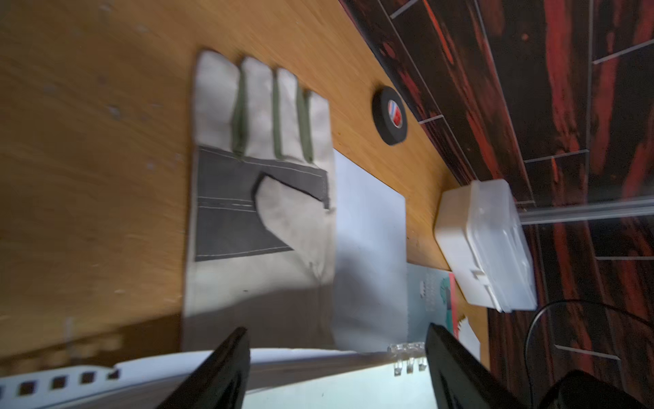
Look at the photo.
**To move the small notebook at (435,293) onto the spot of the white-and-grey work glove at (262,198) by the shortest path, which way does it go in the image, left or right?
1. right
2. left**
2. left

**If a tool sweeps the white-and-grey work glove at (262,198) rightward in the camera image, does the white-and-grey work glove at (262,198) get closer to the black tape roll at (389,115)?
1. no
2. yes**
2. yes

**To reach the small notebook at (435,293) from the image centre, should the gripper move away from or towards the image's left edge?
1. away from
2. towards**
1. away from

